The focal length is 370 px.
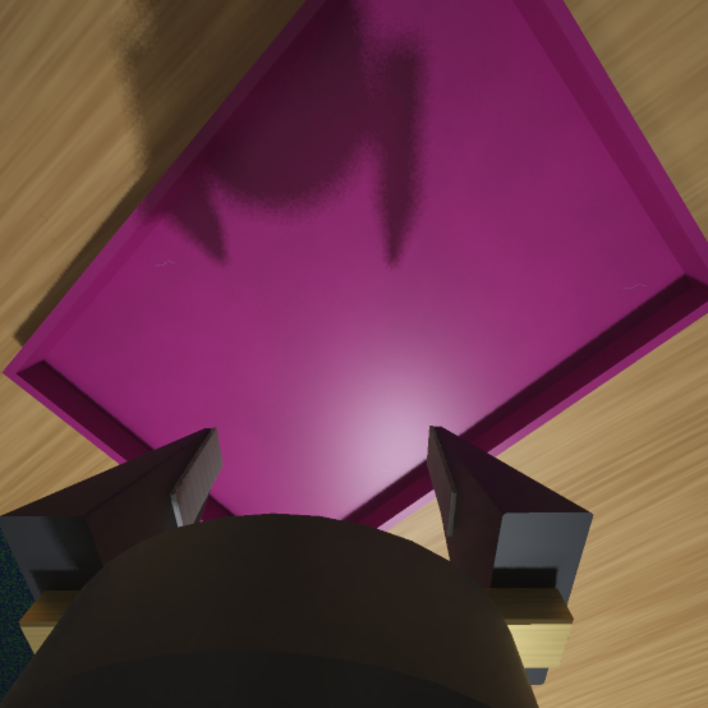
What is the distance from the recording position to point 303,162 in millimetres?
147

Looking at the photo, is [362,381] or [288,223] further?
[362,381]

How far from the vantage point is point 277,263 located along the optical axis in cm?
16.1

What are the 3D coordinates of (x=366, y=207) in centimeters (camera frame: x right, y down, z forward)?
(0.5, -6.0, 15.2)

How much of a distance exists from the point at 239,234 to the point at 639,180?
158 mm

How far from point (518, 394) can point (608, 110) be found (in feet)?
0.376

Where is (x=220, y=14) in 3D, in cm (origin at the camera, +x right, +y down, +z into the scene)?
(-4.9, -12.3, 13.5)

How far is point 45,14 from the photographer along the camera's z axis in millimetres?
137

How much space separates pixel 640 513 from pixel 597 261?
0.471 feet

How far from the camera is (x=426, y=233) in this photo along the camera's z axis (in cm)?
15.5

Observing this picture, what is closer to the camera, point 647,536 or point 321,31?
point 321,31

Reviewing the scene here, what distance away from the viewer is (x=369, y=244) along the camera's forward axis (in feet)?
0.515

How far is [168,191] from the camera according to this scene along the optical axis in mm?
140

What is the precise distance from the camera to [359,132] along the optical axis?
143mm

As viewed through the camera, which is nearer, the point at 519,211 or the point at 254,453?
the point at 519,211

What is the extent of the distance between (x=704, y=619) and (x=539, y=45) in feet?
1.059

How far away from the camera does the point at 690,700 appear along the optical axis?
9.84 inches
